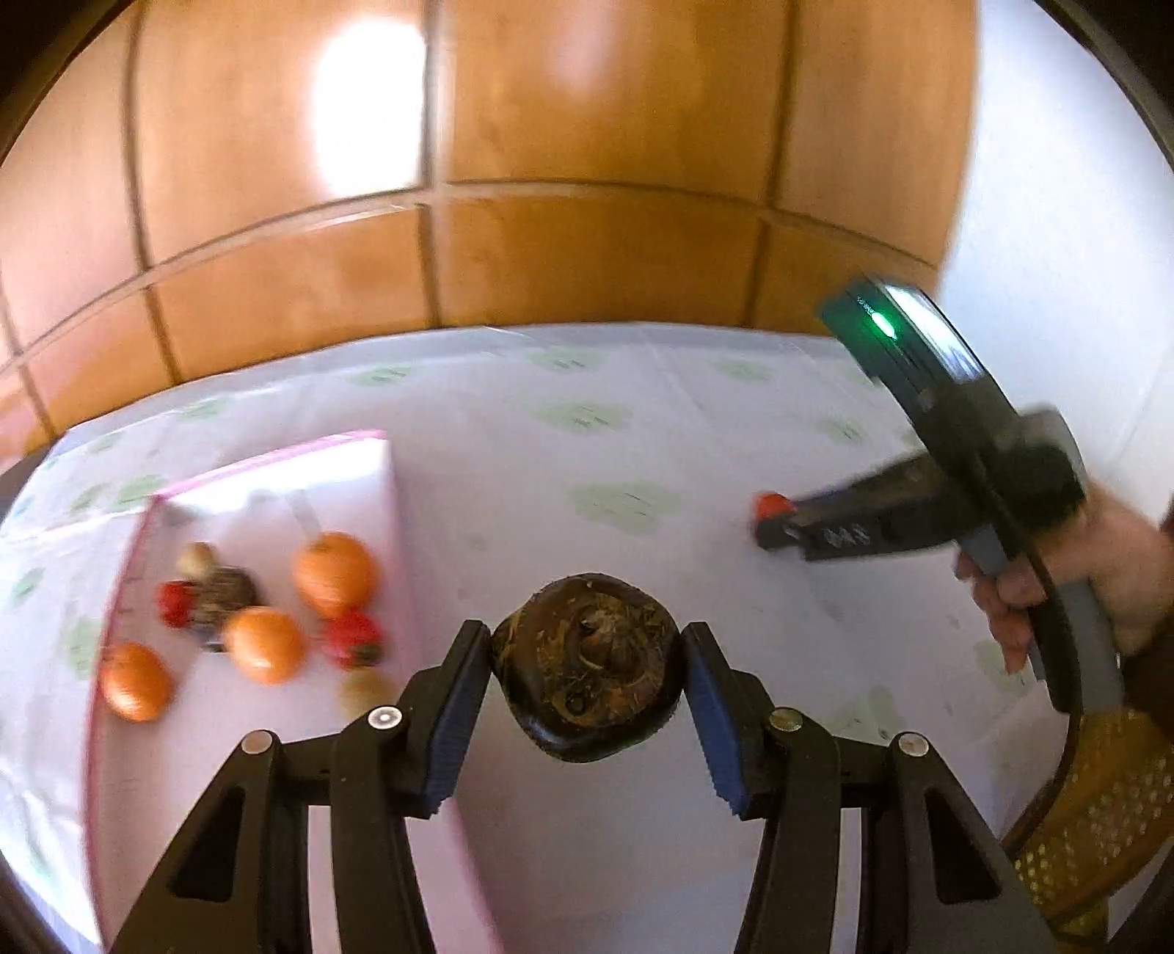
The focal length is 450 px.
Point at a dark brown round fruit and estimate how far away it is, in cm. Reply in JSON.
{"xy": [587, 660], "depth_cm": 9.9}
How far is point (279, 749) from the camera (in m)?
0.06
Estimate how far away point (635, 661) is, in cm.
10.1
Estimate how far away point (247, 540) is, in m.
0.22
